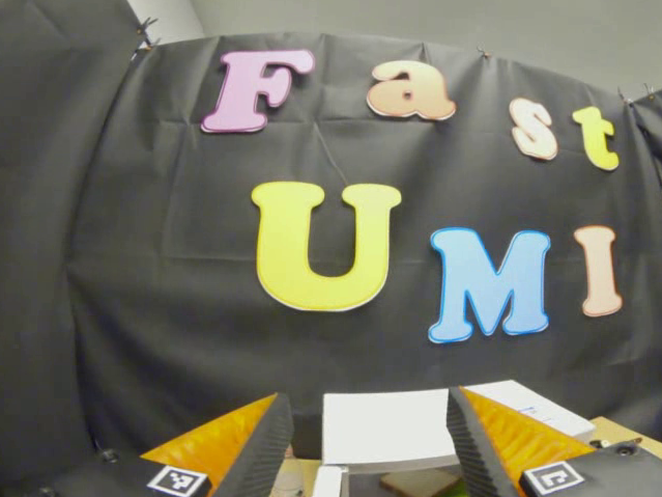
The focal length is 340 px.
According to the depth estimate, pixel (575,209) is 81cm from the camera.
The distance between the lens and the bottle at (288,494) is 41cm.
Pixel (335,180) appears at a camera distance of 80cm.
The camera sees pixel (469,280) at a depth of 77cm.
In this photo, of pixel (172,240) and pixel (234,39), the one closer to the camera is pixel (172,240).
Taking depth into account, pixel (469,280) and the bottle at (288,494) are 67cm apart.
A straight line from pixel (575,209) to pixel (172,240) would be 113cm long.
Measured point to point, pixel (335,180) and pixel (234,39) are 68cm apart.
